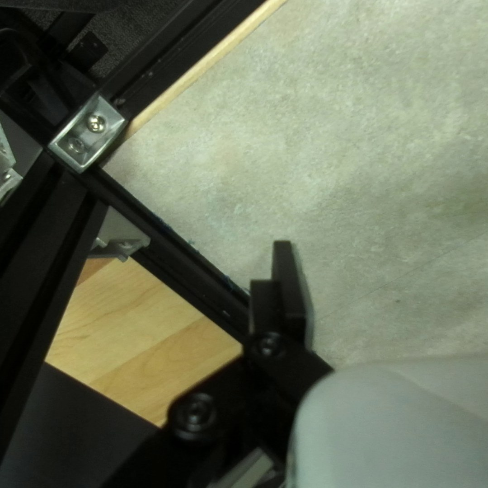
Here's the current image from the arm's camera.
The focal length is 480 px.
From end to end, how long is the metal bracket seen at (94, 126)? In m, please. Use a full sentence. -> Taking its longest dimension, the metal bracket seen at (94, 126) measures about 0.034 metres.
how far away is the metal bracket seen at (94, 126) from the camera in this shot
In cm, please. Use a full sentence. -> Measured from the camera, the metal bracket seen at (94, 126) is 23.0 centimetres away.
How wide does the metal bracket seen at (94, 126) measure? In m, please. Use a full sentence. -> Measured across, the metal bracket seen at (94, 126) comes to 0.020 metres.
